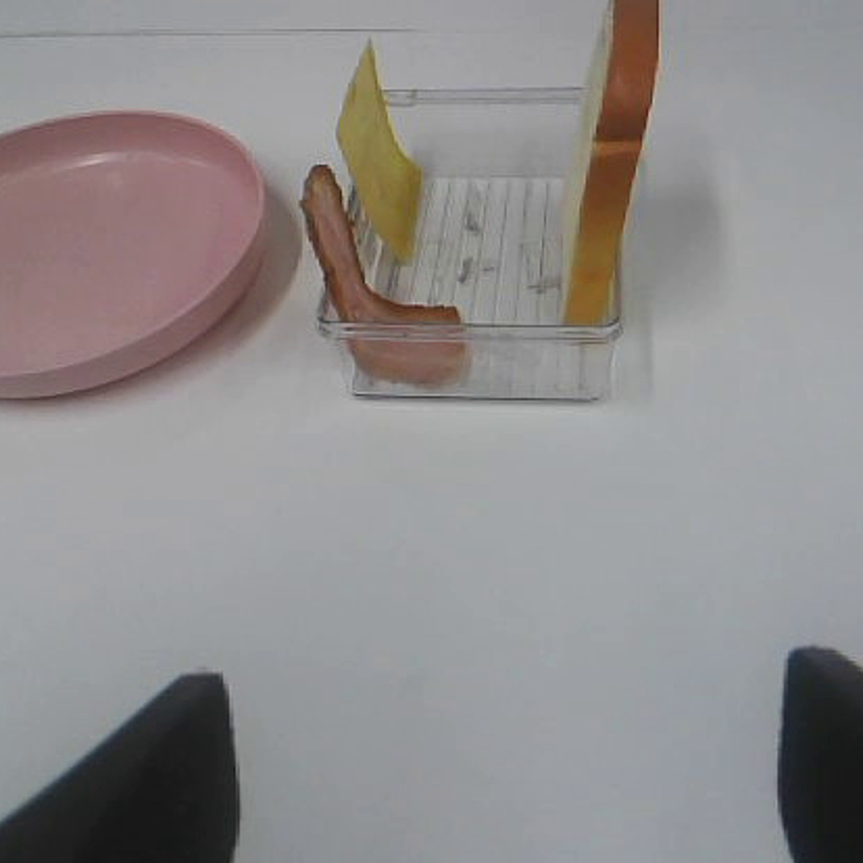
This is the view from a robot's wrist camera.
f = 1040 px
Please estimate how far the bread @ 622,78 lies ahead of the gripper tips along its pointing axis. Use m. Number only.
0.34
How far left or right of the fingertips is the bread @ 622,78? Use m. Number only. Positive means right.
+0.05
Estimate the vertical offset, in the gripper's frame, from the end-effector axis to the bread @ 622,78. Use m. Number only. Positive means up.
+0.07
